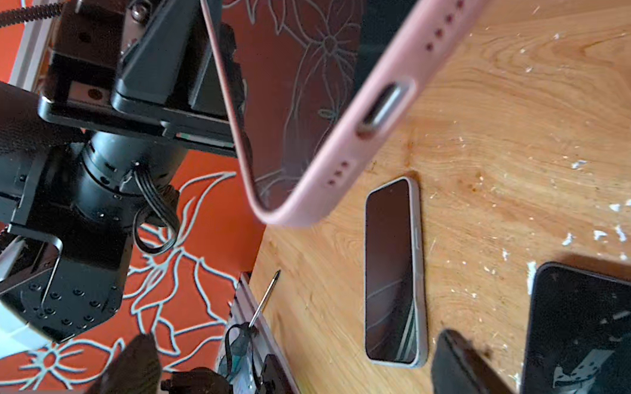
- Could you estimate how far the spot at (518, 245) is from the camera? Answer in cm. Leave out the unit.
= 29
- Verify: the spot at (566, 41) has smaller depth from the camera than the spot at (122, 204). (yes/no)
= No
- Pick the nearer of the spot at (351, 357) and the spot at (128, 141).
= spot at (128, 141)
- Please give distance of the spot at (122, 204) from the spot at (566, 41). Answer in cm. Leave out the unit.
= 31
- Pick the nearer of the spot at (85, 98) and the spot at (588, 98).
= spot at (85, 98)
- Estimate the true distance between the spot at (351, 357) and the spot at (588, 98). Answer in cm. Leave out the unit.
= 31
